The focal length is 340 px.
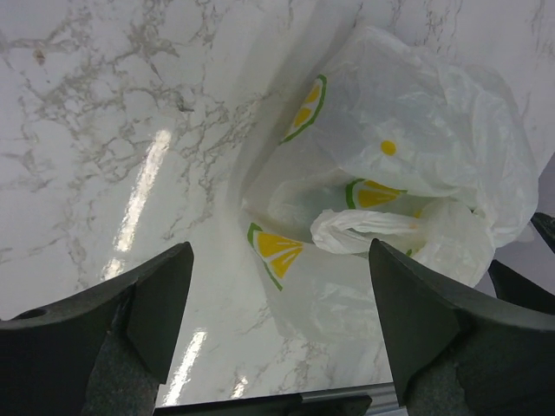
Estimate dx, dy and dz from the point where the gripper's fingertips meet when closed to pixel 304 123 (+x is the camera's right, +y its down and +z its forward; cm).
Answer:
(1.9, -8.4, 10.7)

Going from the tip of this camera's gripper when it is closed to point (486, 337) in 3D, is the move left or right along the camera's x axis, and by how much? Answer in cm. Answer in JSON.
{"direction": "right", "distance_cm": 4.1}

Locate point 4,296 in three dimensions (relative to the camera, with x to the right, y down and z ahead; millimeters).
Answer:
(-204, 64, 246)

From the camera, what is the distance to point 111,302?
8.4cm

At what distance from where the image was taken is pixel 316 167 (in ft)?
0.836

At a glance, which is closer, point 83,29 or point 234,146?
point 83,29

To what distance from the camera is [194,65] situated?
25.0cm

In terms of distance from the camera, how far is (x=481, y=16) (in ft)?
1.244

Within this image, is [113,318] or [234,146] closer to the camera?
[113,318]

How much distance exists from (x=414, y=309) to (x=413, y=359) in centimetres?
1.5

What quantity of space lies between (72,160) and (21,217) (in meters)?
0.053

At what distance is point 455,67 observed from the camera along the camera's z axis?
244 mm

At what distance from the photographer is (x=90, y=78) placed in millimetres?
221

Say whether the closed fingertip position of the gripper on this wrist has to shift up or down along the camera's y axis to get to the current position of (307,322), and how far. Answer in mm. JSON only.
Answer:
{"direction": "down", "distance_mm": 74}

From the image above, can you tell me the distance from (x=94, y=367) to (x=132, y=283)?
27mm

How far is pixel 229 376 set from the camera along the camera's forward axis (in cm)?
40.2

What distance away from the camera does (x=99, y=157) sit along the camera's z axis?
0.242 metres

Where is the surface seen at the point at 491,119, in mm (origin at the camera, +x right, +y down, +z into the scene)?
(156, -67, 251)

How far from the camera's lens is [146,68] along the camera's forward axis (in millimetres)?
235

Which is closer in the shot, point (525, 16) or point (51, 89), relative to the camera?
point (51, 89)

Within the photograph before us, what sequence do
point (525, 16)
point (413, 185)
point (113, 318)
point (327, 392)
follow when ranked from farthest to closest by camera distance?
point (327, 392)
point (525, 16)
point (413, 185)
point (113, 318)

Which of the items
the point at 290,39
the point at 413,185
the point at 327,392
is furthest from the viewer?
the point at 327,392

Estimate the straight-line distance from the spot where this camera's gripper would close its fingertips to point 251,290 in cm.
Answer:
22.9

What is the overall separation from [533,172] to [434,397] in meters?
0.260

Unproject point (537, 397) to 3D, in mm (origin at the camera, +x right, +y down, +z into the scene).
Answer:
(42, 31, 56)

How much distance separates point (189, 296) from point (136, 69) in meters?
0.205

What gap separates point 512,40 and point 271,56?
1.123 feet
